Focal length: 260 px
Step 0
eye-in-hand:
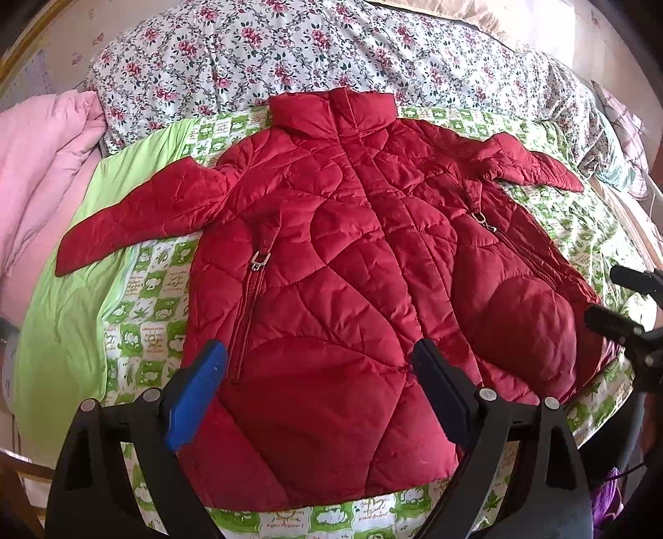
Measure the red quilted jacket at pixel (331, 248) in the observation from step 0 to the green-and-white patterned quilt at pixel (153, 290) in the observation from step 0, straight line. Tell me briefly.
approx 253 millimeters

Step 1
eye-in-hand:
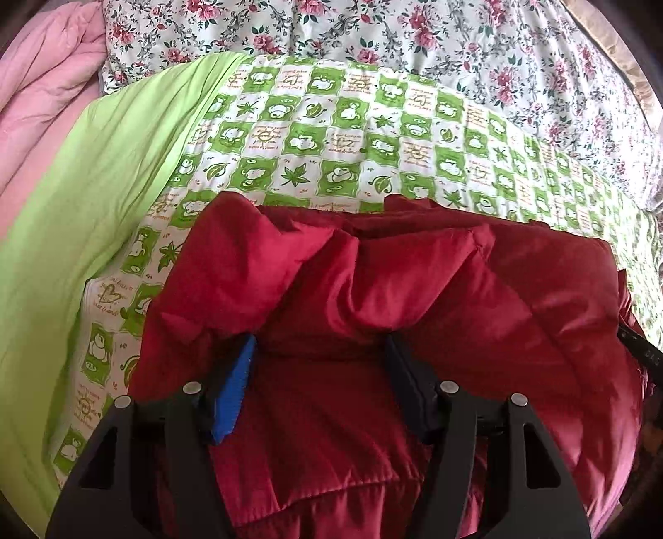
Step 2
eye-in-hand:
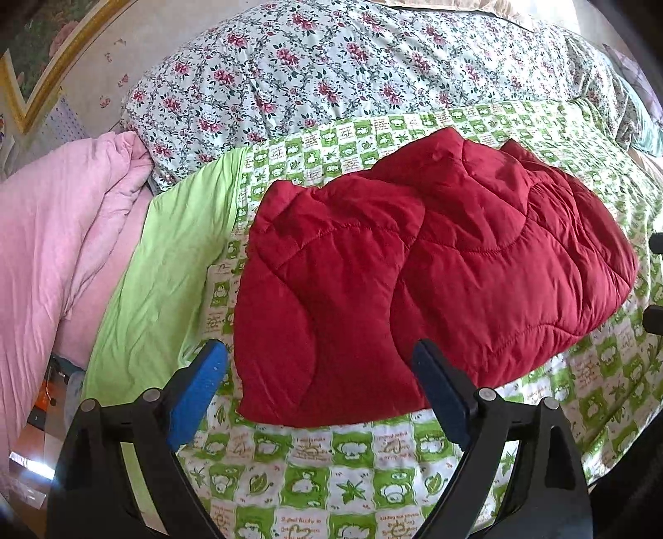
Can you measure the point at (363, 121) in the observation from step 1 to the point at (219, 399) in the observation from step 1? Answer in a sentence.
The distance is about 284 millimeters.

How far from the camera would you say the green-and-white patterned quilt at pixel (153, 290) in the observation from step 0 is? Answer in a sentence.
The depth is 303 millimeters.

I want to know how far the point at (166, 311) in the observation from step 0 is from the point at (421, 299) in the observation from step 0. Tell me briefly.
304 millimeters

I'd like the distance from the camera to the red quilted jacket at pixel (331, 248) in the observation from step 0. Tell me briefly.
Depth: 286 millimeters.

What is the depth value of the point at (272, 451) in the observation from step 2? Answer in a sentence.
The point at (272, 451) in the observation from step 2 sits about 197 millimeters away.

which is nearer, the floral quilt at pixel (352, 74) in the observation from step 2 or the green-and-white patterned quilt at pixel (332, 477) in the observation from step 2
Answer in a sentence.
The green-and-white patterned quilt is closest.

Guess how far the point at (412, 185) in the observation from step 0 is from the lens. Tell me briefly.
Approximately 362 millimeters.

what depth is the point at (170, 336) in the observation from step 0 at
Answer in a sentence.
I'd estimate 256 millimeters.

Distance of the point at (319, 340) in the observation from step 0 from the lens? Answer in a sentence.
It's 224 millimeters away.

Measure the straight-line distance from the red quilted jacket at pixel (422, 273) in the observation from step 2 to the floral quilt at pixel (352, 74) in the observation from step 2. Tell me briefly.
Approximately 490 millimeters.

